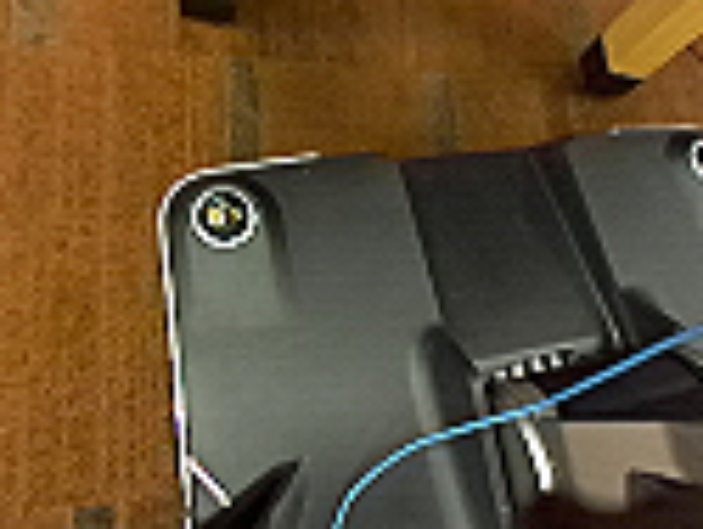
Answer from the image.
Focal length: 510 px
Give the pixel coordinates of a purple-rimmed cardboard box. This photo doesn't show any purple-rimmed cardboard box.
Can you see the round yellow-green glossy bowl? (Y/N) N
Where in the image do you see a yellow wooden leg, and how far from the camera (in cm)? (x=649, y=36), 77.1 centimeters
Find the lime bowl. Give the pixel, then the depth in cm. This photo doesn't show any lime bowl.
